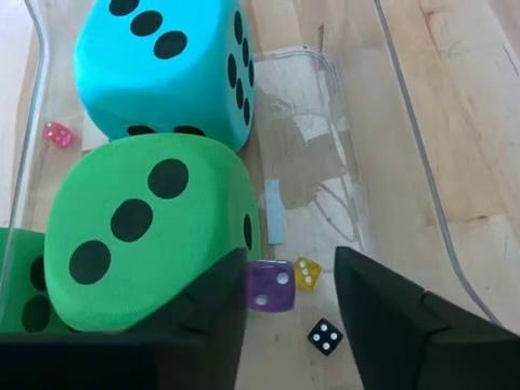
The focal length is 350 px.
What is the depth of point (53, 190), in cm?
24.8
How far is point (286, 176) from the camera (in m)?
0.22
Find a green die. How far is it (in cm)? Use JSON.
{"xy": [154, 215], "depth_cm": 13.4}
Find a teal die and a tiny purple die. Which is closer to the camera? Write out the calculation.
Teal die: pixel (166, 63), depth ≈ 16.1 cm
Tiny purple die: pixel (270, 274), depth ≈ 9.7 cm
Comparison: 9.7 < 16.1
Closer: tiny purple die
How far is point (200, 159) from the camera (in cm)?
14.0
